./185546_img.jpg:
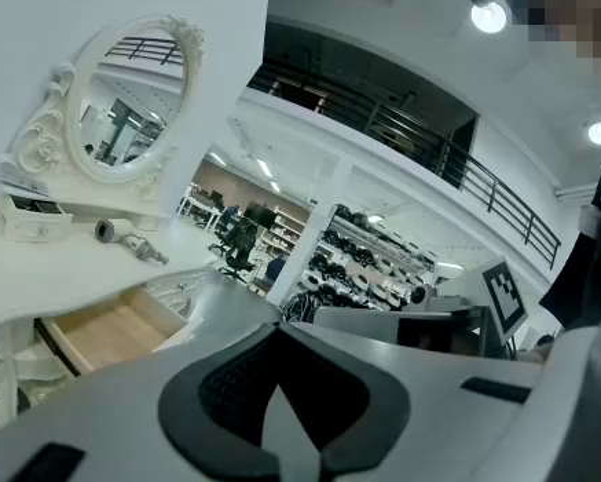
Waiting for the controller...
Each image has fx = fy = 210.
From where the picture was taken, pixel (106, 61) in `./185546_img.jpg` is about 227 centimeters away.
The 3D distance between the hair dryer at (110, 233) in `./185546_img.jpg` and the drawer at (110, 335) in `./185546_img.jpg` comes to 31 centimeters.
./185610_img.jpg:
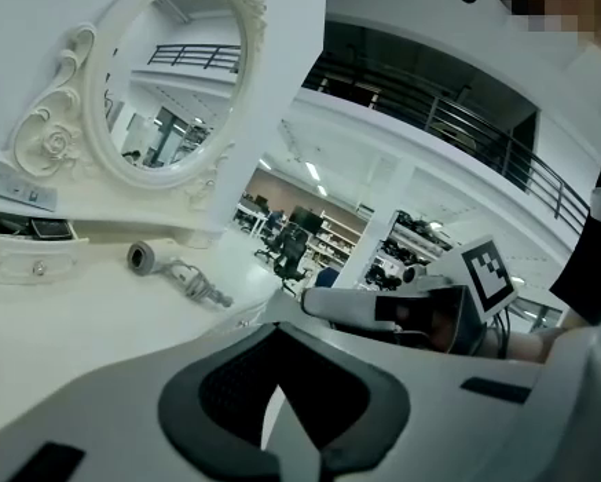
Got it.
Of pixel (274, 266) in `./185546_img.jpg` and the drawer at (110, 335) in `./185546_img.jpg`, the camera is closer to the drawer at (110, 335) in `./185546_img.jpg`.
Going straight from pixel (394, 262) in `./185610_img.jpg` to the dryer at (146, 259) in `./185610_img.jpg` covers 303 centimeters.
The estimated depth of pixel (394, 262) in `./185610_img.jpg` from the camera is 290 centimeters.
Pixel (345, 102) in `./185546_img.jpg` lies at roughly 318 centimeters from the camera.
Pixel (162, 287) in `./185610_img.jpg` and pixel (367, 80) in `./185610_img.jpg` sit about 390 centimeters from each other.
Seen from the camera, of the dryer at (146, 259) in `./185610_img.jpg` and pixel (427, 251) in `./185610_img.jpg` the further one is pixel (427, 251) in `./185610_img.jpg`.
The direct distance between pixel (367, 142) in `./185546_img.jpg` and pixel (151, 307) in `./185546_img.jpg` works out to 317 centimeters.
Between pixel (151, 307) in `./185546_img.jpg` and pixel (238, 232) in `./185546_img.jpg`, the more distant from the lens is pixel (238, 232) in `./185546_img.jpg`.
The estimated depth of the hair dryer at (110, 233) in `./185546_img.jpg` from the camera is 48 centimeters.
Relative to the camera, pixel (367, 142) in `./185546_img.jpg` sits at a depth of 282 centimeters.
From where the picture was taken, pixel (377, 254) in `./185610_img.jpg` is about 289 centimeters away.
